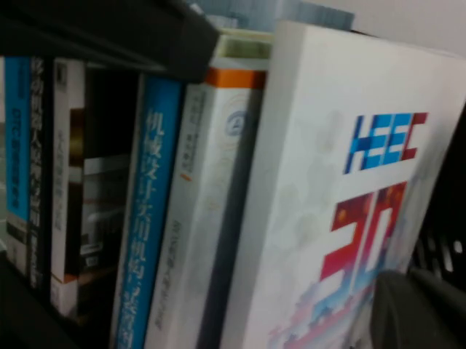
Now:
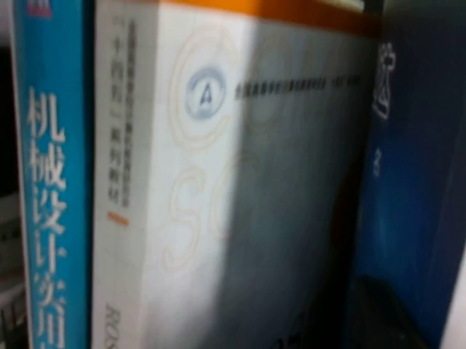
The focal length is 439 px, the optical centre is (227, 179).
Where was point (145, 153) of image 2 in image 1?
[202, 149]
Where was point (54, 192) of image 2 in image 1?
[154, 159]
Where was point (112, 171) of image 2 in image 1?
[185, 154]
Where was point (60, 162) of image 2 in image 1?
[159, 145]
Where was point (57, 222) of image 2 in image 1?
[153, 174]
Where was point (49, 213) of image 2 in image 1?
[150, 169]
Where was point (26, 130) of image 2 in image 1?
[144, 126]
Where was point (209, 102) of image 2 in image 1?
[237, 127]
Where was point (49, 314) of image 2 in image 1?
[142, 221]
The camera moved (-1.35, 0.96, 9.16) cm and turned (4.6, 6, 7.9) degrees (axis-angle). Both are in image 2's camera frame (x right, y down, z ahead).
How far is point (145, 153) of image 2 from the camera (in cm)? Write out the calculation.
In image 1: (202, 149)
Lens distortion: small
With the camera's turn undone = (202, 149) rotated by (-4.6, -6, -7.9) degrees = (154, 191)
Shift in y = 191 - 153 = 38 px
Pixels from centre = 191 - 179 = 12 px
Depth = (focal length · move down - pixels from centre · move ahead) / shift = (439 · 0.96 - 12 · 9.16) / 38 = (421.44 - 109.92) / 38 = 311.52 / 38 = 8.2 cm
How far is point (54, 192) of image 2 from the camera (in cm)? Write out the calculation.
In image 1: (154, 159)
Lens distortion: small
With the camera's turn undone = (154, 159) rotated by (-4.6, -6, -7.9) degrees = (106, 208)
Shift in x = 106 - 54 = 52 px
Pixels from centre = 106 - 227 = -121 px
Depth = (focal length · move right - pixels from centre · move ahead) / shift = (439 · (-1.35) - (-121) · 9.16) / 52 = (-592.65 - (-1108.36)) / 52 = 515.71 / 52 = 9.9 cm
